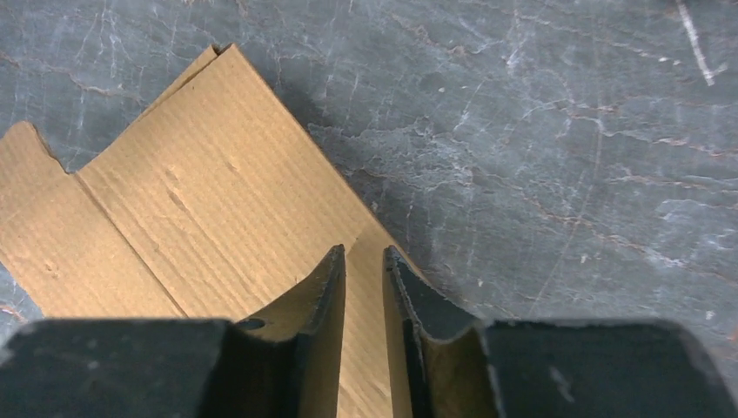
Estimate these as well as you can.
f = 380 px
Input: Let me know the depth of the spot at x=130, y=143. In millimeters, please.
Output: It's about 163 millimeters away.
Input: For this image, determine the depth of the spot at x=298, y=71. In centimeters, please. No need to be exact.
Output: Depth: 21 centimeters.
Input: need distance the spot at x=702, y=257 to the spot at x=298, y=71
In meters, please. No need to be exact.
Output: roughly 0.24 meters
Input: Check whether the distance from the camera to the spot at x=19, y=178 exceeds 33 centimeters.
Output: no
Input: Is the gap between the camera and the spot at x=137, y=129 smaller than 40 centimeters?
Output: yes
